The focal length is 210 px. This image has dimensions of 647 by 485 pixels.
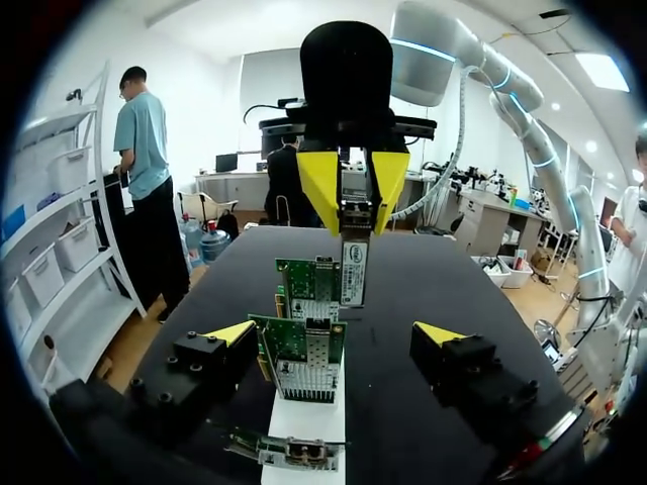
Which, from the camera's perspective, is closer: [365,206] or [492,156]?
[365,206]

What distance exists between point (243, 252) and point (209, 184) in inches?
110.07

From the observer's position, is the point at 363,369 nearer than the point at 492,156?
Yes

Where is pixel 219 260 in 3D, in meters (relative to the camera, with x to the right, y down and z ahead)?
(-0.275, 0.031, 0.462)

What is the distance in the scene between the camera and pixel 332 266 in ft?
0.626

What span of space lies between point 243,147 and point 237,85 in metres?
1.022

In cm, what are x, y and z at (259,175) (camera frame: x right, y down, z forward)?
(-84.0, -81.3, 220.8)

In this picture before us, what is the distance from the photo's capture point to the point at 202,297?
0.339 metres

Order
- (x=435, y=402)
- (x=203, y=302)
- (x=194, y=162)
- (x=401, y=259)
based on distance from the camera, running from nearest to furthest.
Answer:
(x=435, y=402), (x=203, y=302), (x=401, y=259), (x=194, y=162)

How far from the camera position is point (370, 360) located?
257 mm

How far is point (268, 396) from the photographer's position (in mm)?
197

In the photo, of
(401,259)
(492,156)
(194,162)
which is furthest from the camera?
(492,156)

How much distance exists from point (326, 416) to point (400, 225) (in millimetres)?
2924

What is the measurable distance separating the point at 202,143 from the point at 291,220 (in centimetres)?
182.6

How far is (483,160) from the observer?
2.374 meters

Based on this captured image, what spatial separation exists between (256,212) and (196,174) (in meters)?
1.130

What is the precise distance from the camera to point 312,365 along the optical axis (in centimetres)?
14.0

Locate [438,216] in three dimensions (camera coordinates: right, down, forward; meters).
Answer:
(1.208, -0.352, 2.234)

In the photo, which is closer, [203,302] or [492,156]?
[203,302]

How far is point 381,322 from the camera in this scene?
32.4 centimetres

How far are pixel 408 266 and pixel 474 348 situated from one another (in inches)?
17.11

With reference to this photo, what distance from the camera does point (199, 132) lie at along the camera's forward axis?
2.075 metres

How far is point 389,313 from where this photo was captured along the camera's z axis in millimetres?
343
